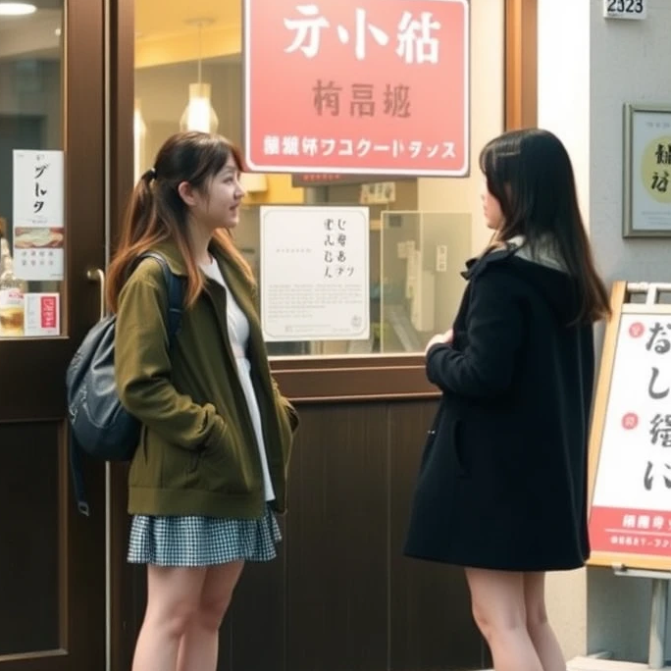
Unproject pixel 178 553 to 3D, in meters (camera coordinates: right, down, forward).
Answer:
(-0.41, 0.57, 5.05)

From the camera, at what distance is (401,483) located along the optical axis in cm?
631

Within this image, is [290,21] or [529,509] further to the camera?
[290,21]

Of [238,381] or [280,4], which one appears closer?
[238,381]

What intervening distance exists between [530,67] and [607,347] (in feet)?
3.20

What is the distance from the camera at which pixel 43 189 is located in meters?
5.57

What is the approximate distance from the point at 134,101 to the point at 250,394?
1081 millimetres

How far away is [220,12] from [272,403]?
1.39 m

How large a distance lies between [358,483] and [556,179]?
1.57 m

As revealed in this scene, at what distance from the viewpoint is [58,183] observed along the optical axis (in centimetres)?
560

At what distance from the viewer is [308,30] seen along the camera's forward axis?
6.12 m

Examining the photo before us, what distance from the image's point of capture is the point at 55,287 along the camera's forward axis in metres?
5.60

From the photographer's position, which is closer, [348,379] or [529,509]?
[529,509]

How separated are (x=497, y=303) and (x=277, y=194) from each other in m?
1.34

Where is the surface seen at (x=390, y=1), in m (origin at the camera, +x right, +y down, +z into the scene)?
(0.18, -1.07, 6.28)

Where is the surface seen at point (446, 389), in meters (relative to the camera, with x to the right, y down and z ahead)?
(0.29, 0.14, 5.03)

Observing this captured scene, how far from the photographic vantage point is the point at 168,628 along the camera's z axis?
5125 millimetres

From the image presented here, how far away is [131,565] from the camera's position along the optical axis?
5738mm

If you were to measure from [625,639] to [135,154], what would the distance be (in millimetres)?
2389

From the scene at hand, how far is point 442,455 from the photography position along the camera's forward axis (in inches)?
202

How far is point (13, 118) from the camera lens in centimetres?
552
